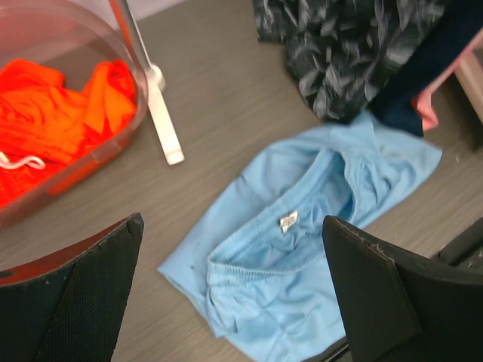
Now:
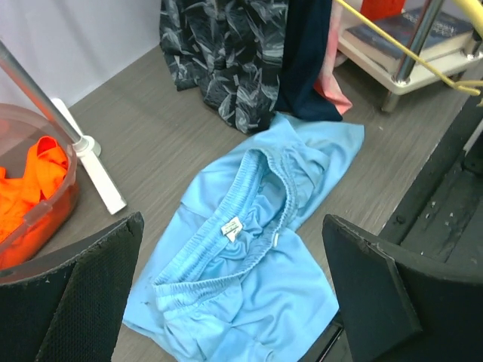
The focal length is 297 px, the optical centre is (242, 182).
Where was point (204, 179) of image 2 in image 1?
[271, 159]
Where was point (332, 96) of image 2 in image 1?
[423, 109]
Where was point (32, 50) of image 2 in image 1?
out of view
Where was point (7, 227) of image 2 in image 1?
[65, 146]
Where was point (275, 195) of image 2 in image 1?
[336, 199]
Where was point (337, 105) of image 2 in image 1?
[424, 120]
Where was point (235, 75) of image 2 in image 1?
[328, 49]
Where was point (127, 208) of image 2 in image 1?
[184, 162]
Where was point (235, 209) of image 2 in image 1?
[296, 203]
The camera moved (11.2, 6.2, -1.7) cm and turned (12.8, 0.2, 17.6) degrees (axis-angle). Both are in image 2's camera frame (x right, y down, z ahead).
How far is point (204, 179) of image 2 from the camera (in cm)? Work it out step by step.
In image 1: (271, 159)
Lens distortion: small
Corrected for the turn = (271, 159) rotated by (-12.8, -0.2, -17.6) degrees = (272, 217)
Disparity in x = 272 − 204 = 68 px
Pixels from centre = 272 − 242 = 30 px
Depth = (focal length × move right − pixels from centre × move ahead) / disparity = (297 × 11.2 − 30 × (-1.7)) / 68 = (3326.4 − (-51)) / 68 = 3377.4 / 68 = 49.7 cm
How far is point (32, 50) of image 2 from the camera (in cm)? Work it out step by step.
In image 1: out of view, so can't triangulate
Depth ≈ 60.0 cm
